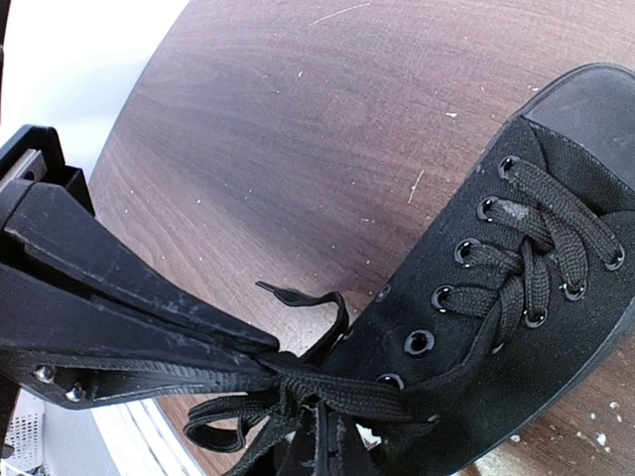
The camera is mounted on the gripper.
So how far is the spot at (245,76) from the spot at (292,131) (m)? Just the number. 0.095
Quick check: how far is the spot at (562,215) from the spot at (171,231) (m)? Just the number. 0.276
For this image, determine the depth of the spot at (171,231). Use m. Just the number. 0.271
Looking at this photo, what's the depth of the spot at (62,53) (m)? Just the number. 0.354
Could you check if the spot at (518,34) is closer to the camera than 0.06 metres? (Y/N) N
Say the depth of the spot at (245,76). Use m. Just the number. 0.265
